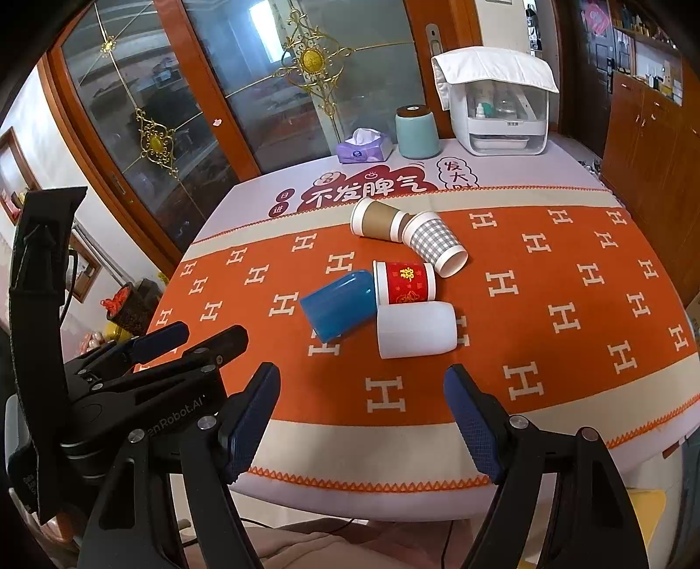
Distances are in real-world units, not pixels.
| Euclidean distance the spot at pixel (306, 383) to the spot at pixel (381, 88) | 32.5 inches. |
| the spot at pixel (351, 182) → the spot at pixel (545, 398) length | 24.2 inches. |
| camera distance difference the spot at pixel (381, 88) vs the spot at pixel (306, 383) | 11.1 inches. |
| the spot at pixel (281, 408) depth value | 13.2 inches. |
| distance from camera to the spot at pixel (217, 351) | 5.3 inches. |
| nearer the camera, the spot at pixel (351, 182) or the spot at pixel (360, 287) | The spot at pixel (360, 287). |
| the spot at pixel (545, 398) distance from viewpoint | 10.1 inches. |
